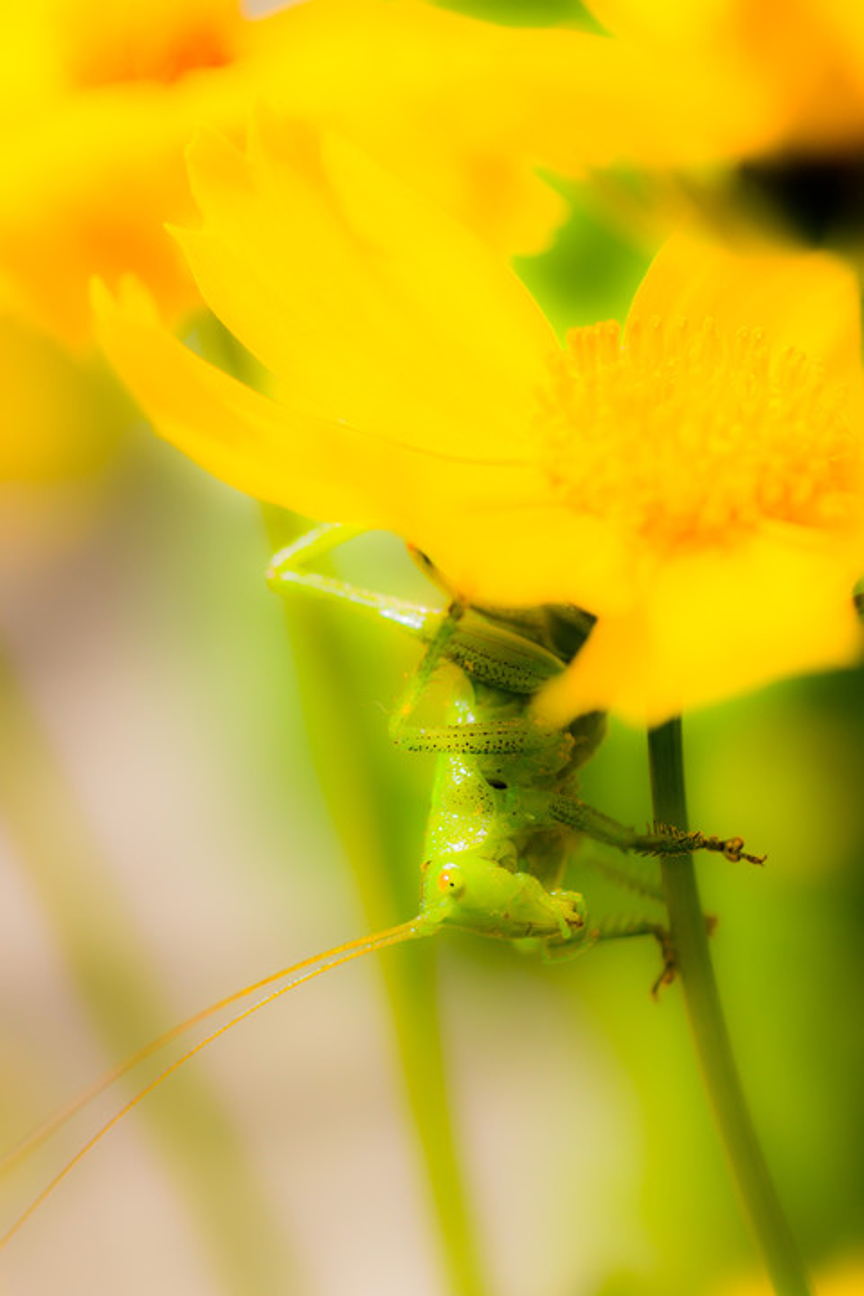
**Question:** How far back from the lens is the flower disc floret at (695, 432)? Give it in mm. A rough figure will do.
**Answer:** 79 mm.

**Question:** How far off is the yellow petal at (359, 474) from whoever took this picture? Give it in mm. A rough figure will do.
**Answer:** 77 mm.

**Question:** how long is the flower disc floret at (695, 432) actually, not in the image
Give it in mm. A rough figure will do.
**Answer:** 12 mm.

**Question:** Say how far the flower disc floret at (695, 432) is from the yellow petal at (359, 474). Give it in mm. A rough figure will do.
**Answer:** 13 mm.

